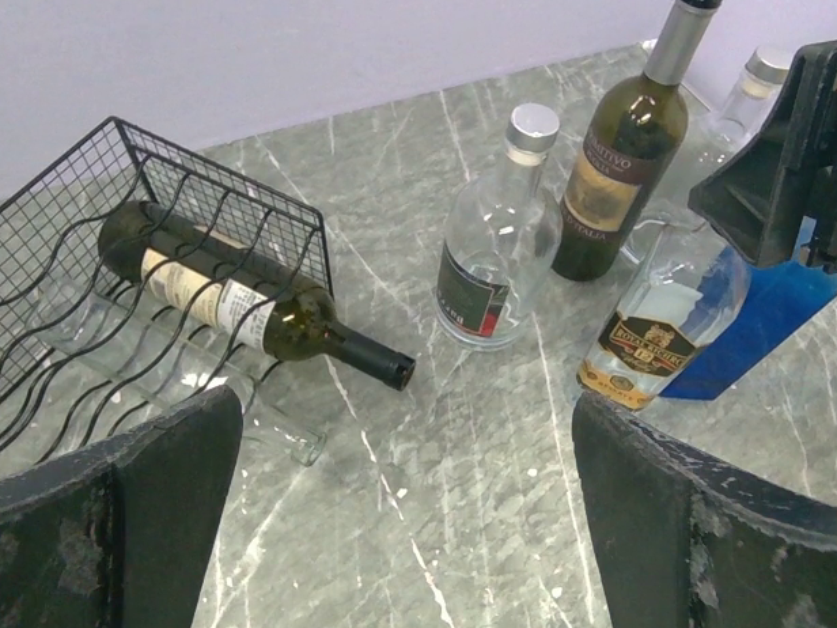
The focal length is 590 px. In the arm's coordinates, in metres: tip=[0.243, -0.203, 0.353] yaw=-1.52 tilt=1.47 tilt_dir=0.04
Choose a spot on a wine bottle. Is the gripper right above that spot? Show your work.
Wine bottle: at (292, 328)
Spot straight below the gripper: (367, 606)
Error right in the picture ~ -0.075 m
Error up in the picture ~ 0.197 m
Picture right, in the arm's axes = (cos(yaw), sin(yaw)) = (cos(-1.52), sin(-1.52)) = (0.051, -0.999)
Picture up, in the arm's axes = (-sin(yaw), cos(yaw)) = (0.999, 0.051)
Move = error right * picture right + error up * picture up = -0.075 * (0.051, -0.999) + 0.197 * (0.999, 0.051) = (0.193, 0.085) m
New position = tip + move = (0.243, -0.203) + (0.193, 0.085) = (0.436, -0.118) m
Length of the move = sqrt(0.193**2 + 0.085**2) = 0.211 m
Lined up (within 0.02 m)? 0.211 >= 0.02, so no
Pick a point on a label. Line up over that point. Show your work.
Label: at (472, 298)
Spot straight below the gripper: (367, 606)
Error right in the picture ~ 0.069 m
Error up in the picture ~ 0.222 m
Picture right, in the arm's axes = (cos(yaw), sin(yaw)) = (cos(-1.52), sin(-1.52)) = (0.051, -0.999)
Picture up, in the arm's axes = (-sin(yaw), cos(yaw)) = (0.999, 0.051)
Move = error right * picture right + error up * picture up = 0.069 * (0.051, -0.999) + 0.222 * (0.999, 0.051) = (0.225, -0.058) m
New position = tip + move = (0.243, -0.203) + (0.225, -0.058) = (0.468, -0.261) m
Length of the move = sqrt(0.225**2 + (-0.058)**2) = 0.232 m
Already lined up (within 0.02 m)? 0.232 >= 0.02, so no
